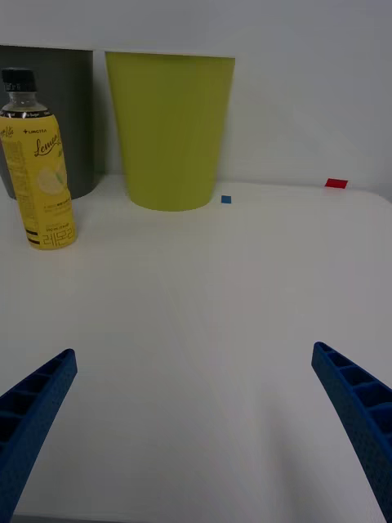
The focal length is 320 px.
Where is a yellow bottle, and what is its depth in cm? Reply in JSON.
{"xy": [32, 142], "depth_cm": 34.9}
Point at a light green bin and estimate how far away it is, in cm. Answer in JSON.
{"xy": [171, 124], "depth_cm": 45.8}
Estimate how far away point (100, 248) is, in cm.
43.6
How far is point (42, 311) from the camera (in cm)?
32.8
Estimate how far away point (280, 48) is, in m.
0.545
